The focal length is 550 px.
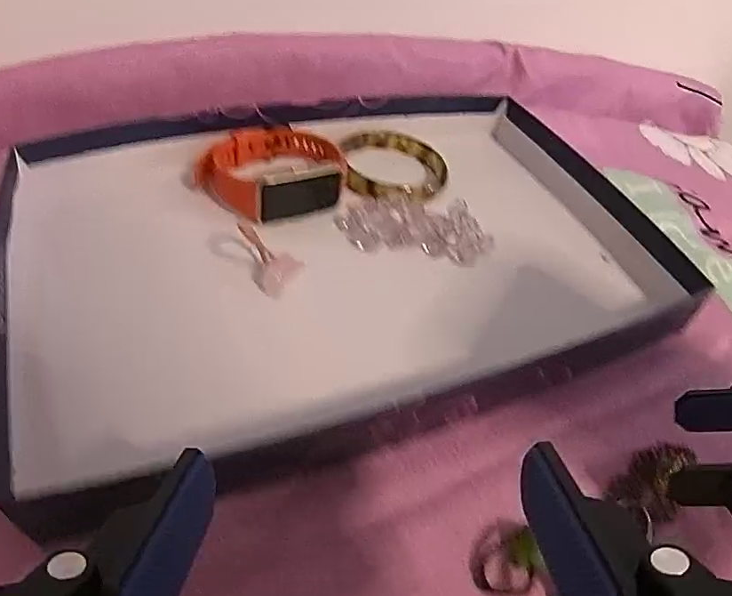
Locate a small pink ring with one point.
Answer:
[264, 265]

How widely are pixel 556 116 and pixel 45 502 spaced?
397mm

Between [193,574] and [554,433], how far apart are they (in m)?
0.135

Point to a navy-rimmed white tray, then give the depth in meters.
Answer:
(6, 310), 0.165 meters

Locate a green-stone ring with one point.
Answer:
(508,554)

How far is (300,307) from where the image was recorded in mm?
213

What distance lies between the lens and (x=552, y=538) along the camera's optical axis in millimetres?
92

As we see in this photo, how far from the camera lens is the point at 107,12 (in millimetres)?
270

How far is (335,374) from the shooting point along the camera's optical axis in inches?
7.61

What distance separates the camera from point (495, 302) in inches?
9.27

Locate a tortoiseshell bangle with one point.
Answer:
(397, 165)

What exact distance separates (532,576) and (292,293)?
5.45 inches

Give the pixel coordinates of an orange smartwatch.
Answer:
(273,176)

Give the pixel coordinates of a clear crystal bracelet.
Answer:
[419, 229]

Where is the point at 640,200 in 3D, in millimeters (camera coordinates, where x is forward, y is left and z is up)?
(327, -182, 66)

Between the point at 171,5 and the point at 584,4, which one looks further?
the point at 584,4

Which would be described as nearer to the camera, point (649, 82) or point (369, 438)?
point (369, 438)

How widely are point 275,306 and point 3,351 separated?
10.5cm

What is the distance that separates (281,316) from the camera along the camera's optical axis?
0.682 ft

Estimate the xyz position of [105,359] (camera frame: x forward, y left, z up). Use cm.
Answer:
(17.9, 9.3, -2.2)

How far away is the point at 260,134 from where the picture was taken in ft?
0.891

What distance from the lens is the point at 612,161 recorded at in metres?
0.356

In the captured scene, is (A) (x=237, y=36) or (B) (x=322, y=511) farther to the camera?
(A) (x=237, y=36)
